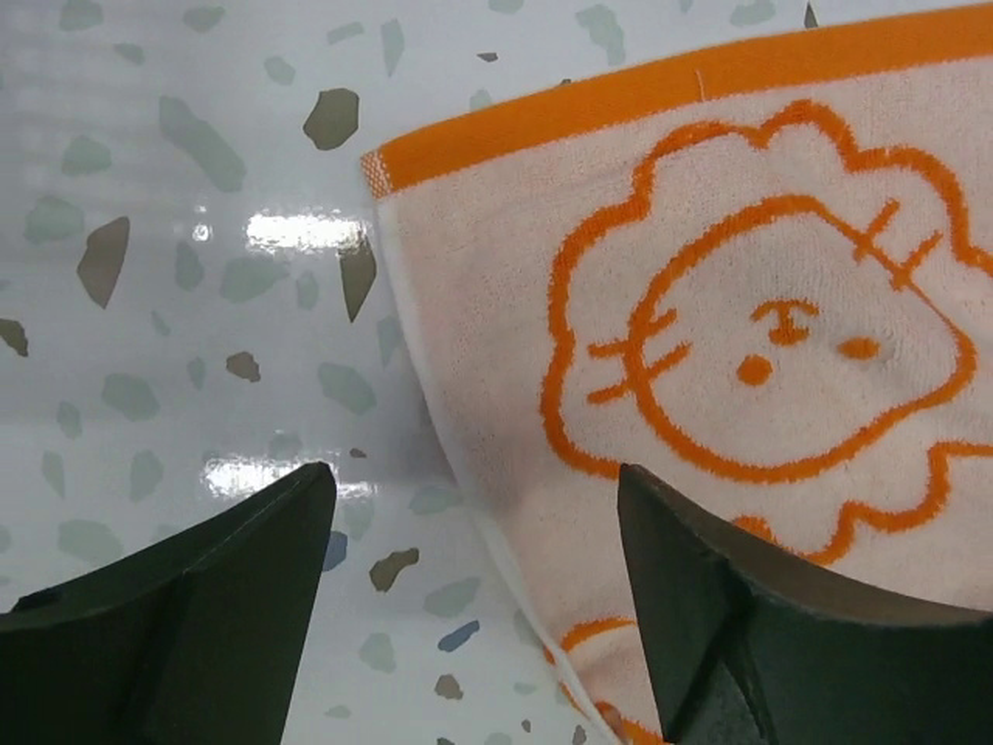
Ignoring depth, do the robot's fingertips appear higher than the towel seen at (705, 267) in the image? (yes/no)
no

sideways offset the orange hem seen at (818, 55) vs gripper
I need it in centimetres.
right by 10.5

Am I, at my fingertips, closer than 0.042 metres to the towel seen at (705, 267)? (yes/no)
no

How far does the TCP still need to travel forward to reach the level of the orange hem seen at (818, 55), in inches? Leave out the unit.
4.5

